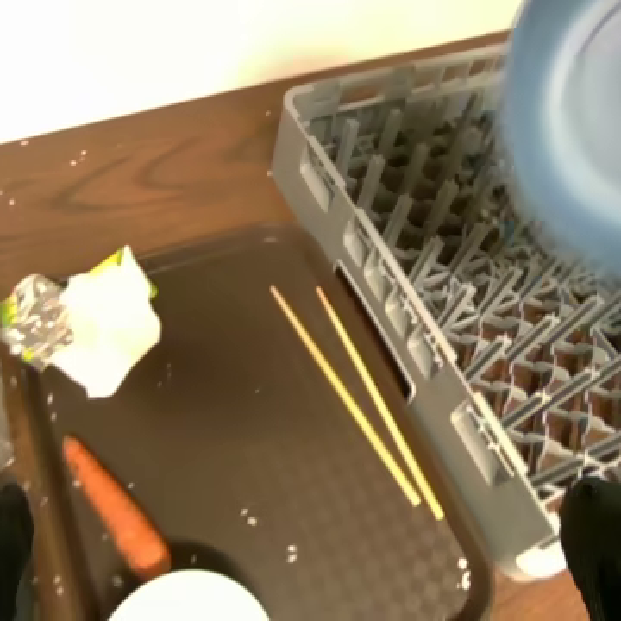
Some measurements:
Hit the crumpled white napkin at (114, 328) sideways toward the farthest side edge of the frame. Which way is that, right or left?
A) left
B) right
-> B) right
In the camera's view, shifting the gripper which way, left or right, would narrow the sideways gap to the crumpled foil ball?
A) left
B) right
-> A) left
